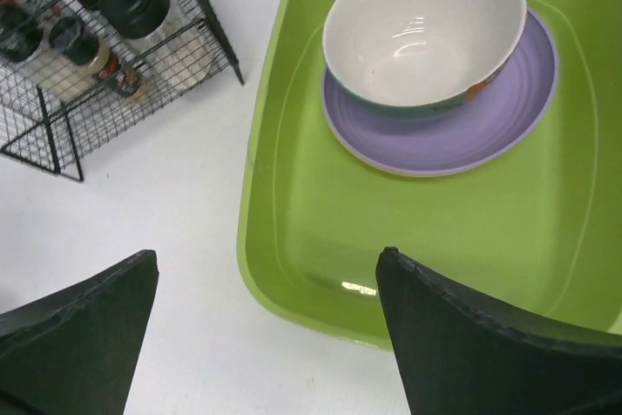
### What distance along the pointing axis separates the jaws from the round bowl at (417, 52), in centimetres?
26.1 centimetres from the fingertips.

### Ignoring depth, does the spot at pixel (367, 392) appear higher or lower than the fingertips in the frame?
The spot at pixel (367, 392) is lower in the frame.

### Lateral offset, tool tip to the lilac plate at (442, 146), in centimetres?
About 15.9 centimetres to the right, I think.

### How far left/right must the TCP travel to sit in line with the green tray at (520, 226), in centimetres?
22.2 centimetres to the right or so.

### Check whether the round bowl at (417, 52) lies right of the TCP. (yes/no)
Yes.

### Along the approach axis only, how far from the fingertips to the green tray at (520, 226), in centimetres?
Still 11.9 centimetres.

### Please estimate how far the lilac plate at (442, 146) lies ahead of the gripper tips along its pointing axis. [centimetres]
Roughly 18.4 centimetres.

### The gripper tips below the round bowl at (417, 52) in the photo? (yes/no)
Yes.

